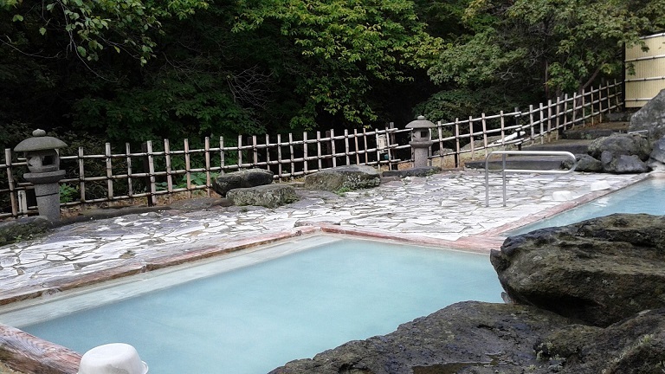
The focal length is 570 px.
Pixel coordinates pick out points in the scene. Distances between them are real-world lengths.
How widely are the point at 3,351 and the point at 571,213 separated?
6.68 meters

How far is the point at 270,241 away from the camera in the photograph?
6.39 meters

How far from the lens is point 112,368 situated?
2547 millimetres

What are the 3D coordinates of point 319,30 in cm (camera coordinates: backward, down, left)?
(-1559, -425, 37)

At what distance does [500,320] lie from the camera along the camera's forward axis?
2979 millimetres

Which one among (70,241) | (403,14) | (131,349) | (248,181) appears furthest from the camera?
(403,14)

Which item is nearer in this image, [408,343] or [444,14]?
[408,343]

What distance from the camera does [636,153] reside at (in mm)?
11906

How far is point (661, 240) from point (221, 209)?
7.01 metres

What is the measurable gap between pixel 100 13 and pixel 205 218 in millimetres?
5175

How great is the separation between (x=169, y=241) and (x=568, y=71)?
41.3 ft

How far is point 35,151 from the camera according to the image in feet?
26.3

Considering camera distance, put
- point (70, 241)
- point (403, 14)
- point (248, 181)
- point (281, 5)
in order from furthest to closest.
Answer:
point (403, 14)
point (281, 5)
point (248, 181)
point (70, 241)

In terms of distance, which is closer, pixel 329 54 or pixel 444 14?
pixel 329 54

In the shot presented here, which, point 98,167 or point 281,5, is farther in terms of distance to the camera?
point 281,5

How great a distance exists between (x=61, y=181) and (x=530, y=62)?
42.0 ft

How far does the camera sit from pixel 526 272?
10.3 ft

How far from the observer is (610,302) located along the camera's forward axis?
284 cm

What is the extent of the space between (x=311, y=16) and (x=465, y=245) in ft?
35.2

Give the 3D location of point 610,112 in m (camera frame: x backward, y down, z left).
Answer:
(-18.16, -2.37, -8.80)

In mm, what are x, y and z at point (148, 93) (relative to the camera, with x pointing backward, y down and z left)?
(-13273, -2157, 4264)

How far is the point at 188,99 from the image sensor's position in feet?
45.8

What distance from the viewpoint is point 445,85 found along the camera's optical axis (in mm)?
19578
